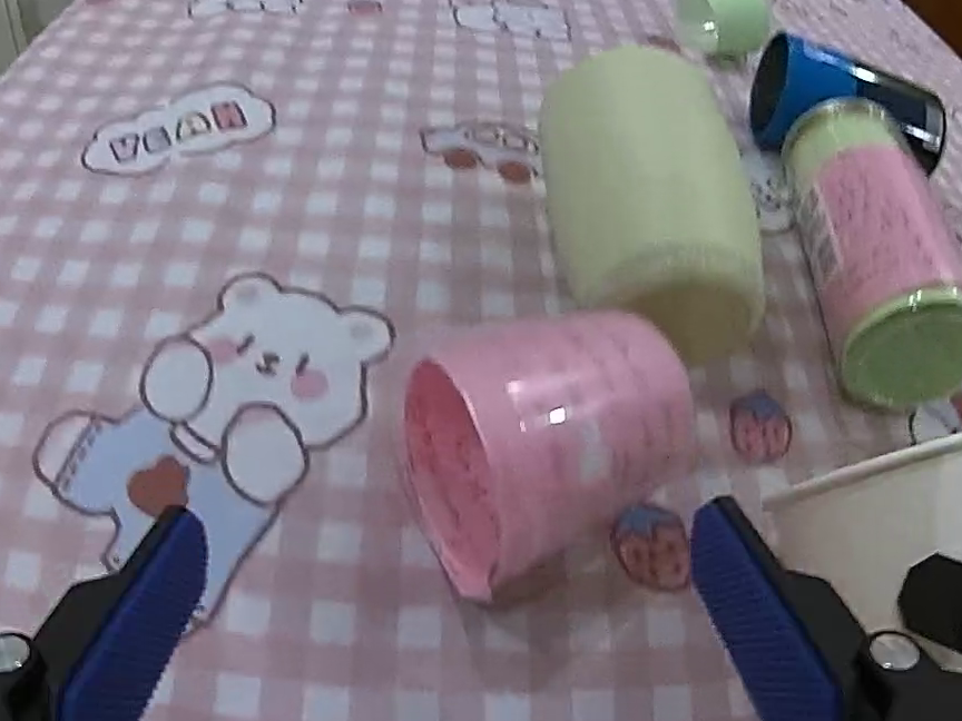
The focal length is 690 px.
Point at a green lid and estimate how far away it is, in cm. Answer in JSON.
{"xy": [919, 347], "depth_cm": 21.0}
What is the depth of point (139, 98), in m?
0.32
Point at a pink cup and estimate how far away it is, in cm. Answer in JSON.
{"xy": [536, 427], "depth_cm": 15.5}
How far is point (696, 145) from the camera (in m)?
0.22
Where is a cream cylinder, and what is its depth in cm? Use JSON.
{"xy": [647, 186], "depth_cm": 20.6}
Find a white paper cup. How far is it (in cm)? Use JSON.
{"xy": [857, 527], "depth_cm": 13.6}
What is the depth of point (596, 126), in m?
0.23
